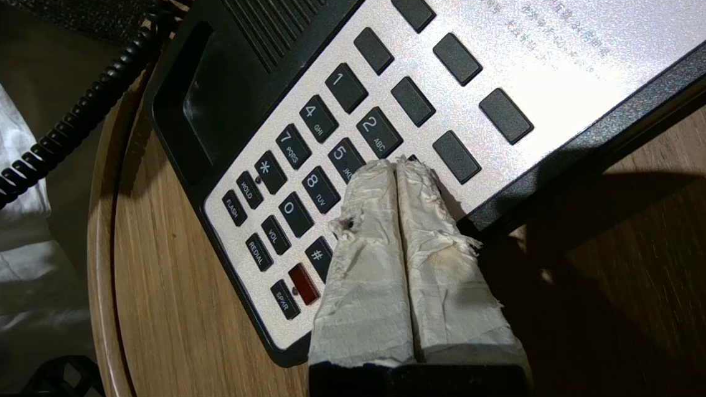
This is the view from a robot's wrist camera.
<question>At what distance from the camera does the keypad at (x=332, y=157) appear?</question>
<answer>~14 centimetres</answer>
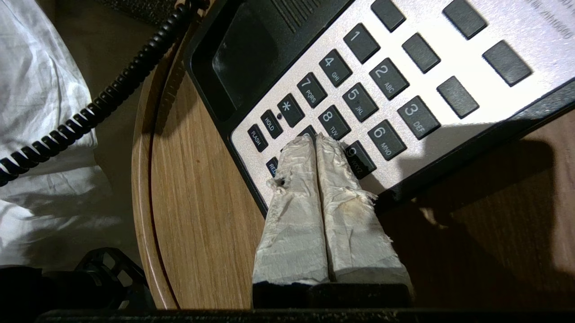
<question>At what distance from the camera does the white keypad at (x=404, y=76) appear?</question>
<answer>~12 centimetres</answer>
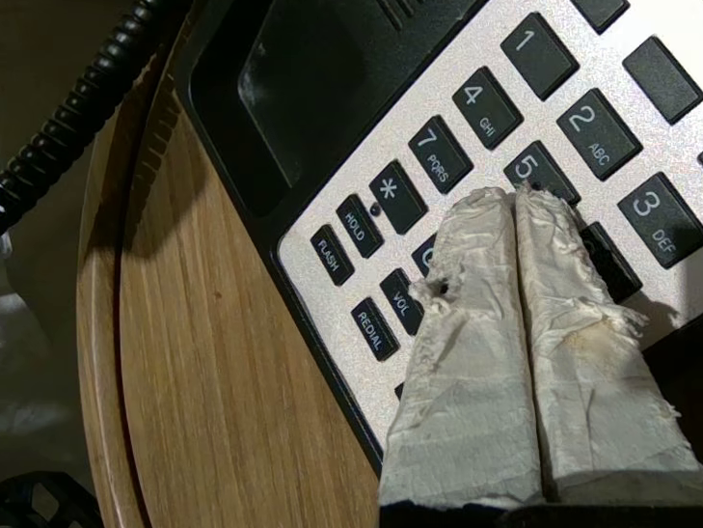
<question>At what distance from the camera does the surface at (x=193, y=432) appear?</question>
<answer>~26 centimetres</answer>
